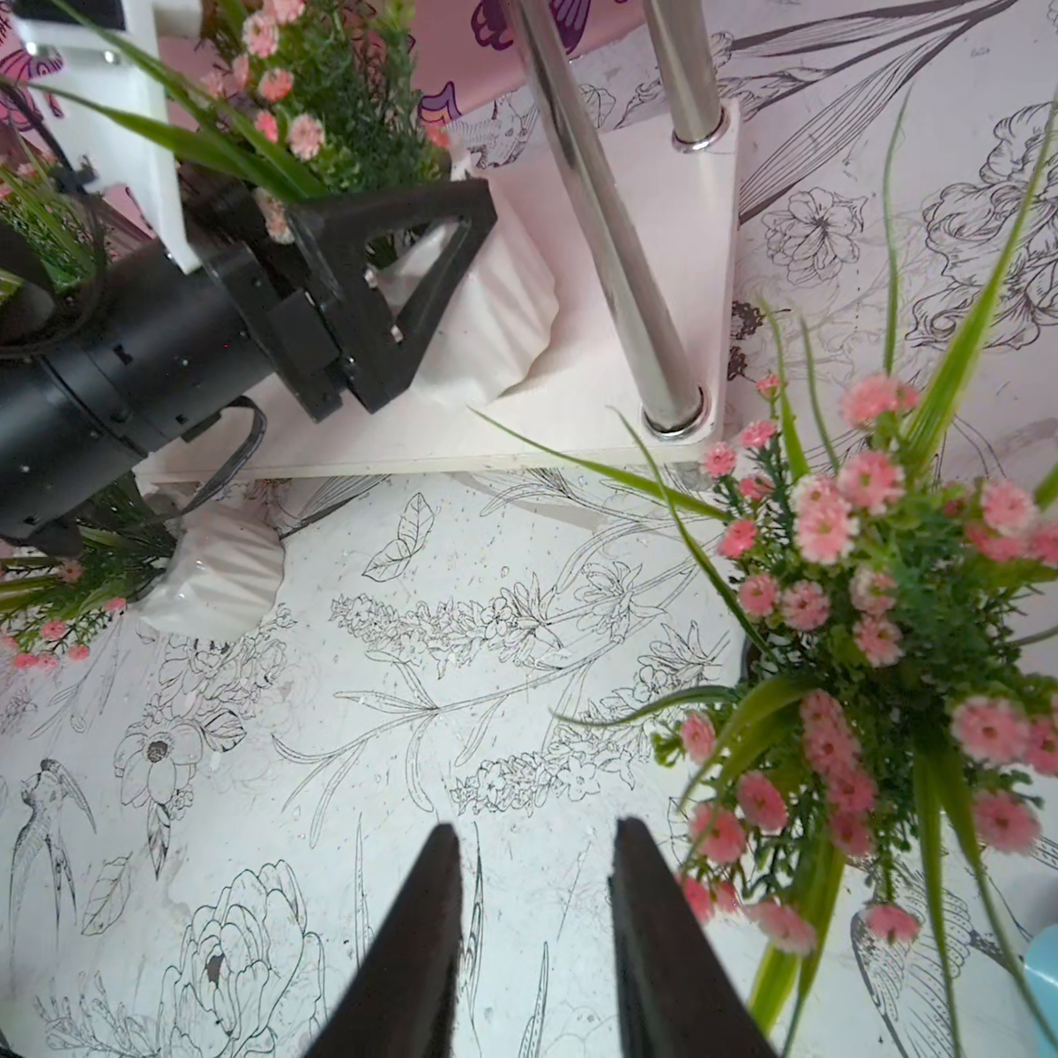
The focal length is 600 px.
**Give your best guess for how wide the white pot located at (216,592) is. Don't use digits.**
Eight centimetres.

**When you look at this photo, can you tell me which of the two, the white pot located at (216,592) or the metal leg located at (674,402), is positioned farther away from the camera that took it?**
The white pot.

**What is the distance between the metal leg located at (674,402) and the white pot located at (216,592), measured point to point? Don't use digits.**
Thirty-three centimetres.

